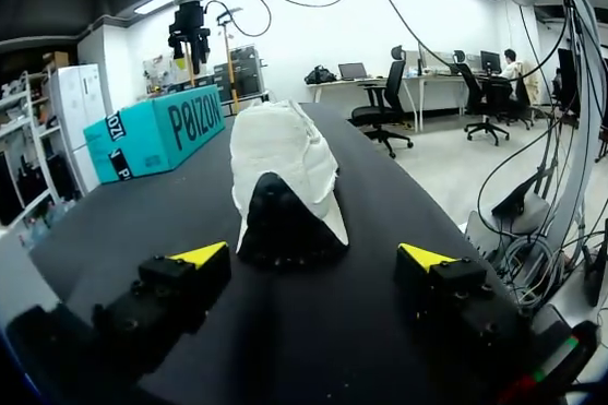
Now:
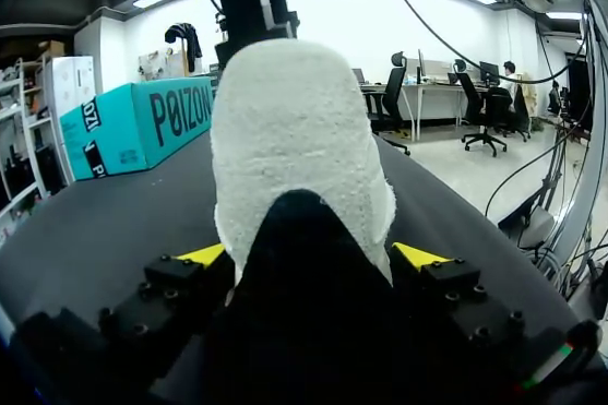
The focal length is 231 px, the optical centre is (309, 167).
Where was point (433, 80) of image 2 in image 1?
[435, 71]
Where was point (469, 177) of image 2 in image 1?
[471, 166]
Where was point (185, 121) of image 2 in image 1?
[198, 127]
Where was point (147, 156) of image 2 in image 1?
[170, 159]
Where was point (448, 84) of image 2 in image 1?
[449, 75]
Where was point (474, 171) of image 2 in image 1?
[473, 161]
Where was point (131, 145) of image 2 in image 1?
[155, 151]
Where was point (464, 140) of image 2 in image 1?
[466, 129]
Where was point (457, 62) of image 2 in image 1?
[457, 53]
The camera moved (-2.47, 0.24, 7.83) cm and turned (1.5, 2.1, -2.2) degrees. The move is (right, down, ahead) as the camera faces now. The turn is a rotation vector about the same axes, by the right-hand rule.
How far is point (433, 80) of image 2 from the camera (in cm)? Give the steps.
In image 1: (435, 71)
Lens distortion: too large to triangulate
Depth by eye ≈ 290.9 cm
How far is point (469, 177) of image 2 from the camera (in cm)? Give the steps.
In image 1: (471, 166)
Lens distortion: too large to triangulate
Depth by eye ≈ 173.7 cm
